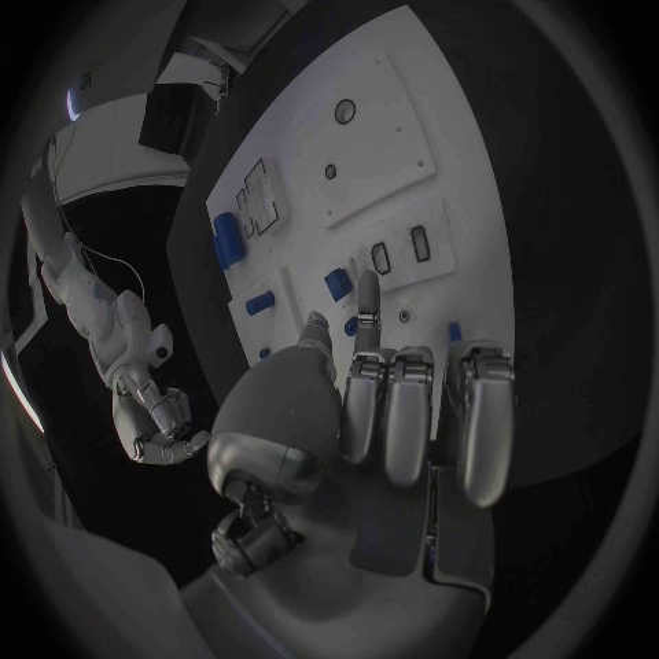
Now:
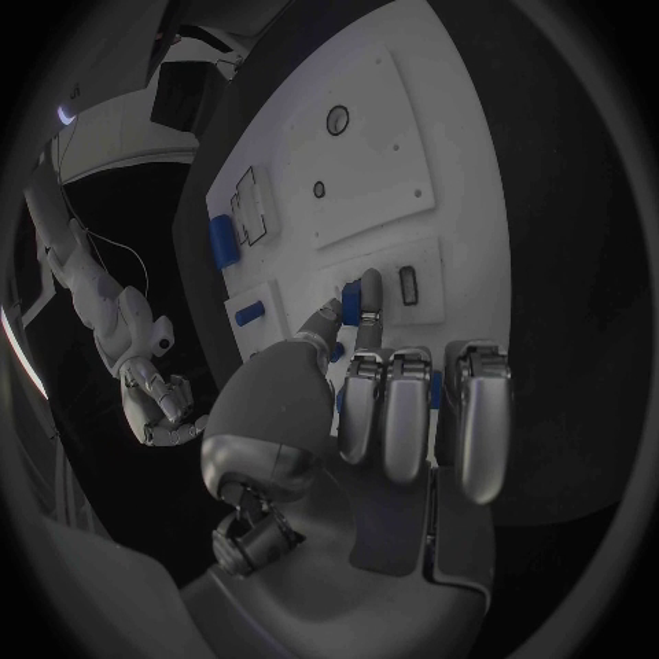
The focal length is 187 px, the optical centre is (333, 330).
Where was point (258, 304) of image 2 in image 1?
[268, 293]
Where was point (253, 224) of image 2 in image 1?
[261, 215]
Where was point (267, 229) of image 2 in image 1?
[278, 215]
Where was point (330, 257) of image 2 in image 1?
[342, 233]
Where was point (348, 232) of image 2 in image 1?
[360, 205]
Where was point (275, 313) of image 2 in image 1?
[286, 299]
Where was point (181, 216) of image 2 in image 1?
[178, 228]
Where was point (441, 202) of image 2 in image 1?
[440, 170]
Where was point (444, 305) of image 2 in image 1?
[453, 257]
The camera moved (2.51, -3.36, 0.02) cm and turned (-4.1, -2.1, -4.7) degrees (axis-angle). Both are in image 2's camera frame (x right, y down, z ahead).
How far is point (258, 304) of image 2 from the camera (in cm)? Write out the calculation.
Same point in image 1: (268, 293)
Lens distortion: too large to triangulate
Depth ≈ 22.6 cm
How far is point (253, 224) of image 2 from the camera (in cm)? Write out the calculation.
Same point in image 1: (261, 215)
Lens distortion: too large to triangulate
Depth ≈ 19.0 cm
